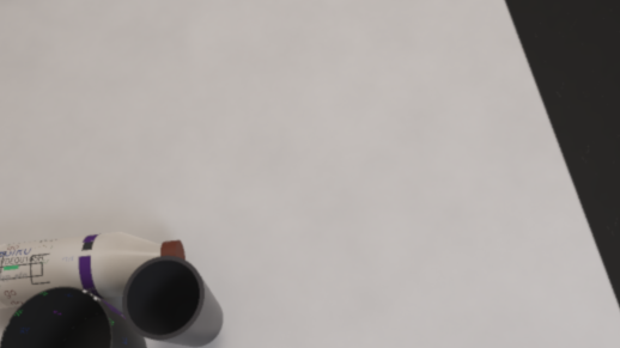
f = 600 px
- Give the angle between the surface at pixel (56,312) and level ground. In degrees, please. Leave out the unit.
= 87
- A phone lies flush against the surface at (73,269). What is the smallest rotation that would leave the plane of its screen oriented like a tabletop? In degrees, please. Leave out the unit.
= 19
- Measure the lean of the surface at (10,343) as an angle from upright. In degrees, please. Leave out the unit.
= 0
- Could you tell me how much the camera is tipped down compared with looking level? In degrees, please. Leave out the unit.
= 66
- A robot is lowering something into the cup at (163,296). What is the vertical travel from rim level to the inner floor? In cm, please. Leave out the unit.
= 9.2
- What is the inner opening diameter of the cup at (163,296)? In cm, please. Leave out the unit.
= 5.3
